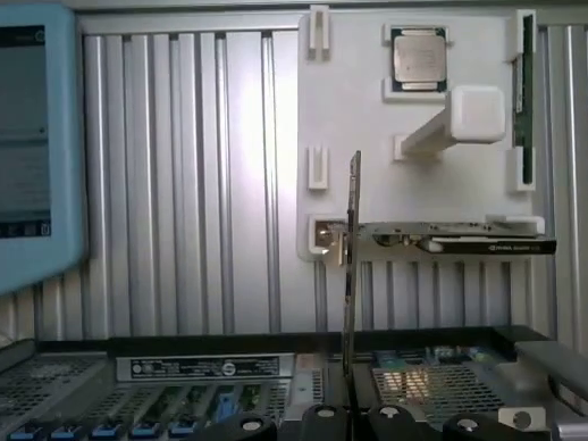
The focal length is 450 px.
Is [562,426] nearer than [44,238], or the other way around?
[562,426]

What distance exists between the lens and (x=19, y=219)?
0.35 m

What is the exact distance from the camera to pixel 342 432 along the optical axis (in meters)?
0.10

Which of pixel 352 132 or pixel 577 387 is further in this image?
pixel 352 132

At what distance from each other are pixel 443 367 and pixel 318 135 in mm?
204

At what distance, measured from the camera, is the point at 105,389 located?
0.33 m

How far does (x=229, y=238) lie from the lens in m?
0.38

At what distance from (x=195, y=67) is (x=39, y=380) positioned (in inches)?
10.55

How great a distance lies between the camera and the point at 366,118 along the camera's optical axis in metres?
0.37

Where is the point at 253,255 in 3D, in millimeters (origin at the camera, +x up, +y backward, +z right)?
(-29, -382, -34)

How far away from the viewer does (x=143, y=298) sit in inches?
15.02

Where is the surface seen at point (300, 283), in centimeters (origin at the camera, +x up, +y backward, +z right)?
(-5.3, -38.2, 0.6)

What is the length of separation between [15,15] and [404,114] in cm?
31.6

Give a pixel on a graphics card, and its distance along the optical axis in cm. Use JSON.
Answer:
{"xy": [453, 241], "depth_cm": 29.7}

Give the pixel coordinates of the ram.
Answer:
(352, 273)

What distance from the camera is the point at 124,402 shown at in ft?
1.04

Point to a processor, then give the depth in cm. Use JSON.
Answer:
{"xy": [419, 57], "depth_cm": 35.4}

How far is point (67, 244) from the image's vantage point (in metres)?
0.35

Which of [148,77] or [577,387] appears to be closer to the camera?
[577,387]

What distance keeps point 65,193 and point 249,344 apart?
0.607 ft
